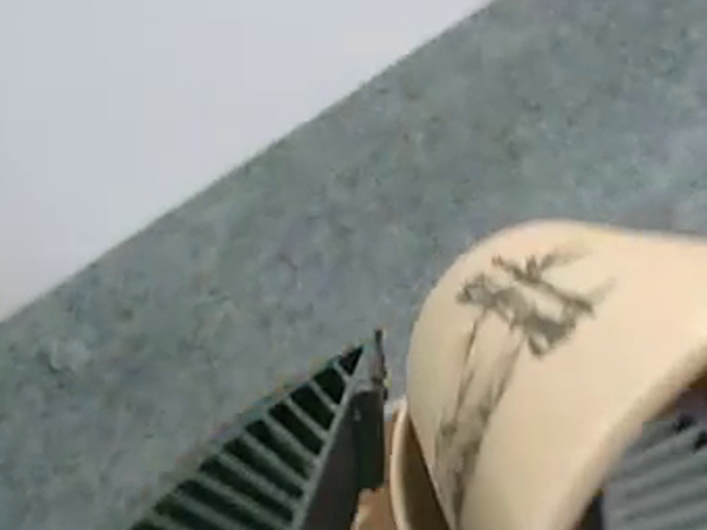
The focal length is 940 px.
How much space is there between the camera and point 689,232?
1.287 feet

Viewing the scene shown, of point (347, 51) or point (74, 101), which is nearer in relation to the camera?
point (74, 101)

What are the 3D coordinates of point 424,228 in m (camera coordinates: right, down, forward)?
(0.032, -0.016, 0.424)

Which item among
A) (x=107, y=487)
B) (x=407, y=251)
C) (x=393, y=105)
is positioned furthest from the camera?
(x=393, y=105)

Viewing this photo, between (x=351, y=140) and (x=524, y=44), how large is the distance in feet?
0.351

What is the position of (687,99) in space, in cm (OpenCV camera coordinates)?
(16.0, -7.9, 44.0)

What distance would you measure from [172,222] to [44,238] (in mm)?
57

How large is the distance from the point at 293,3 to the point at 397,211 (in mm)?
112

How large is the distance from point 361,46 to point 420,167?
8.2cm

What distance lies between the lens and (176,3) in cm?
40.9

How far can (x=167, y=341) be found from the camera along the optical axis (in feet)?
1.360

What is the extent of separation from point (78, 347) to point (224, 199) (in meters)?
0.096

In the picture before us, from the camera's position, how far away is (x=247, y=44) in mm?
444

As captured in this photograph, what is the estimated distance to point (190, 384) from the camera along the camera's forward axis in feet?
1.304

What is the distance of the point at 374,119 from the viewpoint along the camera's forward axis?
0.474 metres

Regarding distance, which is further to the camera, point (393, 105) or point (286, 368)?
point (393, 105)

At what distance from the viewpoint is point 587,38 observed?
1.576ft

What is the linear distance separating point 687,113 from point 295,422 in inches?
14.50

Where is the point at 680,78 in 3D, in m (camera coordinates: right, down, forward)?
(0.160, -0.091, 0.449)

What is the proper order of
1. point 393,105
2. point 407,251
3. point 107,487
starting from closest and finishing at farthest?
point 107,487
point 407,251
point 393,105

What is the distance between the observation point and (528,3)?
1.665 feet

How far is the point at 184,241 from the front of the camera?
449 mm

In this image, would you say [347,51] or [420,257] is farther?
[347,51]
